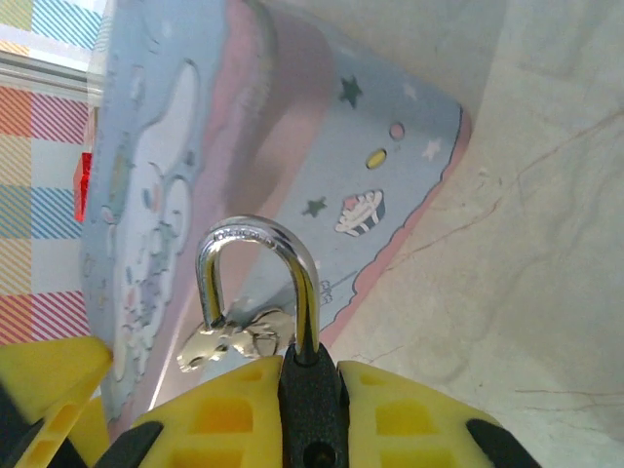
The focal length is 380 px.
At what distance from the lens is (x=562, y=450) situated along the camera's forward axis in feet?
0.316

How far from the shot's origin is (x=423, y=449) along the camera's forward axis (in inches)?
2.29

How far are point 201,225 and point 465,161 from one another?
8.0cm

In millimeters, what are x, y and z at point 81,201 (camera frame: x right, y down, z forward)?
(-283, -43, 476)

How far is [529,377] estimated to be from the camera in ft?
0.336

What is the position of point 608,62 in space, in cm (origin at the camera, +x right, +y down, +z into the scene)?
(7.1, -4.1, 8.9)

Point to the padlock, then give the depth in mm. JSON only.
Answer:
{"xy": [312, 409], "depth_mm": 70}

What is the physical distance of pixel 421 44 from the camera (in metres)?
0.130

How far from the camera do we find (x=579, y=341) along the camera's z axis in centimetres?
9.3

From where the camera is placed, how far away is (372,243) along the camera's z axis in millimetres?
126

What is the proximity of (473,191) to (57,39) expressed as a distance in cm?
73.2

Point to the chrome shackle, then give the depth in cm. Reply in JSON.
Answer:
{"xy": [255, 232], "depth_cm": 7.6}

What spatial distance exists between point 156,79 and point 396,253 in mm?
96

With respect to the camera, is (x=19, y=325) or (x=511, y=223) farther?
(x=19, y=325)

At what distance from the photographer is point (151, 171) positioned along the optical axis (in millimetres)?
118

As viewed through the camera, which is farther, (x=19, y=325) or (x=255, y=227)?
(x=19, y=325)

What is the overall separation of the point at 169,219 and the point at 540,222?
3.97 inches

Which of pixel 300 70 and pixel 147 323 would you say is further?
pixel 147 323

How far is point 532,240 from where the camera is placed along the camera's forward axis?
0.334ft

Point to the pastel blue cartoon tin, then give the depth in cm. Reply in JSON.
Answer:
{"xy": [292, 136], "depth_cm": 8.5}
